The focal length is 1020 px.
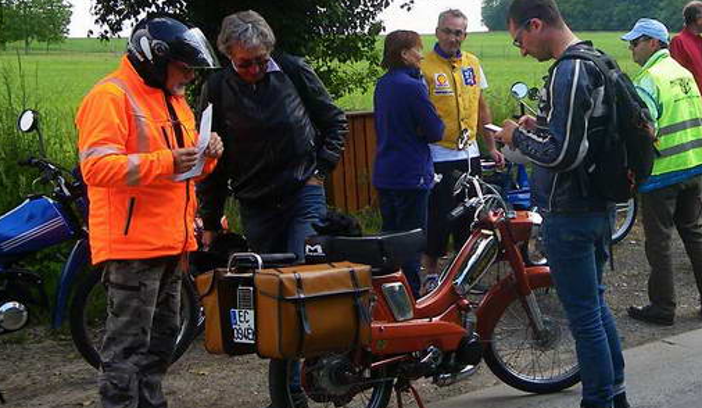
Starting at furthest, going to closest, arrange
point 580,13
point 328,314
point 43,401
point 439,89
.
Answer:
point 580,13
point 439,89
point 43,401
point 328,314

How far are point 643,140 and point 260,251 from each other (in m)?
2.05

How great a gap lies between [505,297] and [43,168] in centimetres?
279

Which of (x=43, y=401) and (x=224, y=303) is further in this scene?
(x=43, y=401)

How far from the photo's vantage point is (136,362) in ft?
15.6

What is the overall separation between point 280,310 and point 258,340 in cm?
21

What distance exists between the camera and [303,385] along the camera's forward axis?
15.6 ft

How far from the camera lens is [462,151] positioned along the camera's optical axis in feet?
25.2

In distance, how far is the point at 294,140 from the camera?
209 inches

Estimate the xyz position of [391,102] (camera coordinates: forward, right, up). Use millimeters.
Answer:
(6651, 266, 664)

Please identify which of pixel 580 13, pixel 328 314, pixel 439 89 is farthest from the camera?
pixel 580 13

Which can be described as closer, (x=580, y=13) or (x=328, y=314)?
(x=328, y=314)

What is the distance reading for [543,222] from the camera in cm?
491

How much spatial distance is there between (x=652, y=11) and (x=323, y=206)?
1241cm

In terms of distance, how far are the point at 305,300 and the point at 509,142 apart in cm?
125

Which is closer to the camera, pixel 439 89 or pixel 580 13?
pixel 439 89

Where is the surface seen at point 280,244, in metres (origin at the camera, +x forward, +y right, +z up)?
(5.51, -0.38, -0.22)

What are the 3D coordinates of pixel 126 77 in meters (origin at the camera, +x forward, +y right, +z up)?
(4.59, -1.01, 0.57)

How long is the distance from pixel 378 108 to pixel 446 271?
5.60 feet

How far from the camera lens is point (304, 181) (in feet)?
17.7

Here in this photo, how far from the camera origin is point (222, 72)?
5323 millimetres

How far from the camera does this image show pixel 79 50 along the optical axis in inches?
416

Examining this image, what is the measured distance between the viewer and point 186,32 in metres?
4.63
